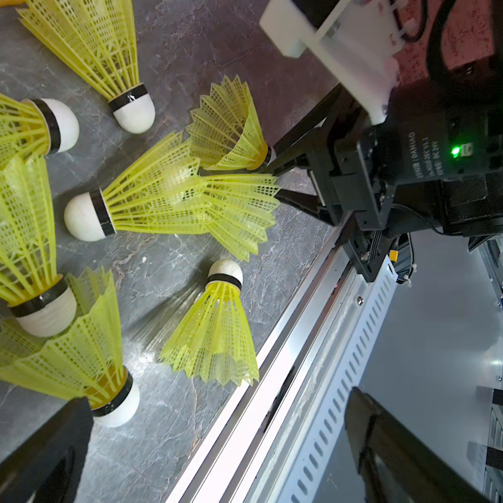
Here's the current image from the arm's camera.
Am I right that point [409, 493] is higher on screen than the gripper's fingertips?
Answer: no
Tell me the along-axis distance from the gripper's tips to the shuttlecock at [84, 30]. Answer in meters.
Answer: around 0.124 meters
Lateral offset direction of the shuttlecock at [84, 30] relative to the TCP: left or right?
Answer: left
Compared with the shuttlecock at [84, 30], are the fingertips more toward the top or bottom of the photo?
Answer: bottom
